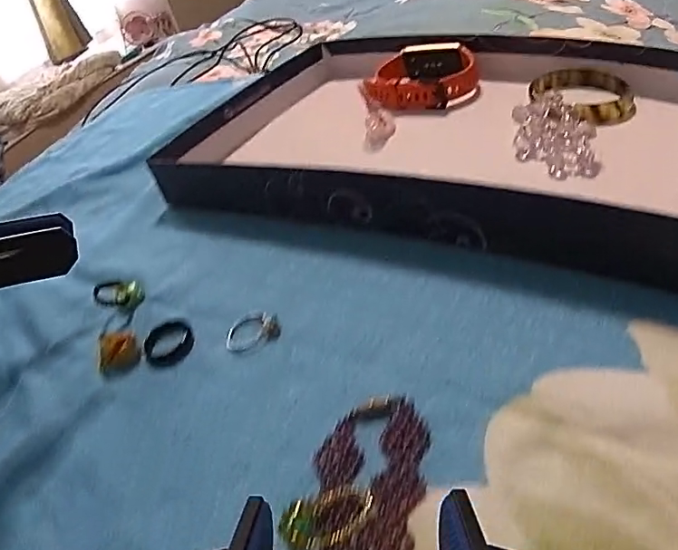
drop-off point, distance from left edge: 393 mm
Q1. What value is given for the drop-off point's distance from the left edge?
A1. 393 mm

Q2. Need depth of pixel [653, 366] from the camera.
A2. roughly 6.0 inches

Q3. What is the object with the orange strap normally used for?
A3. It is worn on the wrist to tell the time or track activity.

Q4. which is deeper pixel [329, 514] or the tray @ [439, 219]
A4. the tray @ [439, 219]

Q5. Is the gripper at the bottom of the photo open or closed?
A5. The gripper is open.

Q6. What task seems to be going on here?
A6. Sorting jewelry into a box

